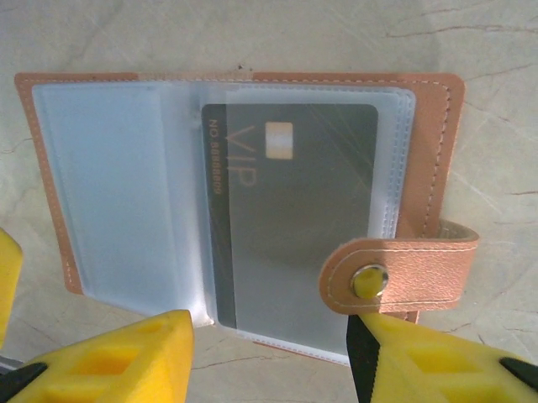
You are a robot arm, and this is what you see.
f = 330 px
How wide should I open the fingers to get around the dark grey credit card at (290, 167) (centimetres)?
5.3 centimetres

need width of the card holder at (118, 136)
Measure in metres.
0.097 metres

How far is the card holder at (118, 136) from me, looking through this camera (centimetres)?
11.5 centimetres

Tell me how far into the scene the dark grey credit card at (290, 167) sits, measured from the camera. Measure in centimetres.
10.1 centimetres

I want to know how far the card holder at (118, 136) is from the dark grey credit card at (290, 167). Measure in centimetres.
6.2 centimetres

